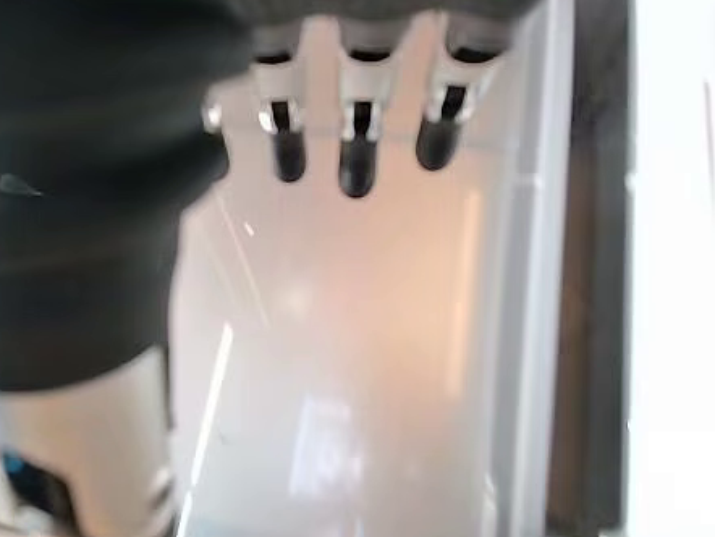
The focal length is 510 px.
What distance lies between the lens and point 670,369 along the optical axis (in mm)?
487

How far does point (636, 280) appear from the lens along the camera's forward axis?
0.516m

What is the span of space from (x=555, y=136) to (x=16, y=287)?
0.624m

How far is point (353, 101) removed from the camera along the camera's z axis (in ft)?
0.565

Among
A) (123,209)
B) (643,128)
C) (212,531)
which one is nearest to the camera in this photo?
(123,209)

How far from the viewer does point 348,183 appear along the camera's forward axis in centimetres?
20.1

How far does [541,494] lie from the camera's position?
527 mm

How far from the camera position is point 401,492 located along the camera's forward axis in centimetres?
45.8

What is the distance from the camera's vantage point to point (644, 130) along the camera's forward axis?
57.3cm

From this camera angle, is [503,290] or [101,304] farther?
[503,290]

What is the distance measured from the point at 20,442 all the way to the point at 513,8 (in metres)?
0.102

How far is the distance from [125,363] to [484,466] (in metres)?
0.460

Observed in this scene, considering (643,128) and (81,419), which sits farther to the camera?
(643,128)

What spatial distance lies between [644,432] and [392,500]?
8.87 inches

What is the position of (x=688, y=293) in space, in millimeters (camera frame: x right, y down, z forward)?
(295, 25, 507)

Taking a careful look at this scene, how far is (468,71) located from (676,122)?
0.519 metres

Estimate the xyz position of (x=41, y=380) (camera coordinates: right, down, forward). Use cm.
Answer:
(-4.3, 1.5, 6.4)

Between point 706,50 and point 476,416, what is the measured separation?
1.453 ft

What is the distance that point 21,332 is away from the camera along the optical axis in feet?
0.197

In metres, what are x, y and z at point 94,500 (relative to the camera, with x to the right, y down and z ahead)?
(-0.041, 0.037, 0.074)

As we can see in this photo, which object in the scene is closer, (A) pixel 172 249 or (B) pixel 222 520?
(A) pixel 172 249

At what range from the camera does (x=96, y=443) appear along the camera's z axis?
0.070 metres

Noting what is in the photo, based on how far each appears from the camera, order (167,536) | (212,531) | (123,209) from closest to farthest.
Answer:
1. (123,209)
2. (167,536)
3. (212,531)
